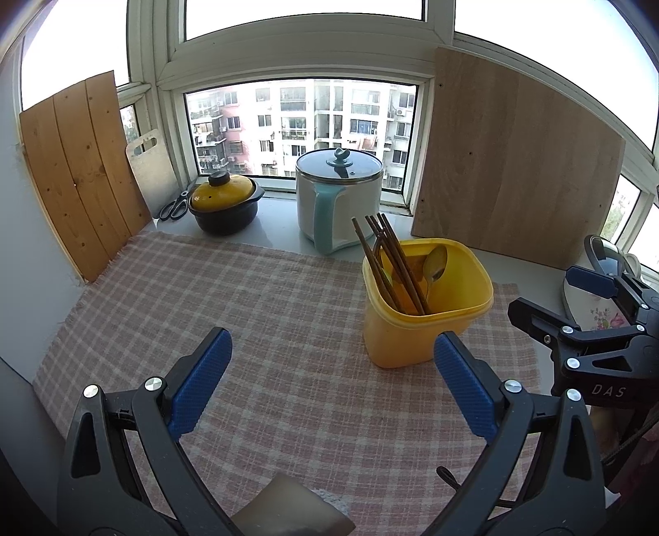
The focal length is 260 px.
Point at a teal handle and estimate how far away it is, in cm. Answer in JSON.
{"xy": [323, 218], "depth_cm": 40.6}
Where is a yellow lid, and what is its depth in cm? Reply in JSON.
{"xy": [224, 206], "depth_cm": 48.1}
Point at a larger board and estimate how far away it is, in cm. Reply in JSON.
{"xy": [515, 165], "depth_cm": 39.4}
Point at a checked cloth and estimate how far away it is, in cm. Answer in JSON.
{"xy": [263, 330], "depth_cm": 36.6}
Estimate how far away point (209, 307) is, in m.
0.390
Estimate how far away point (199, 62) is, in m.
0.418
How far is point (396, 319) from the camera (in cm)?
22.4
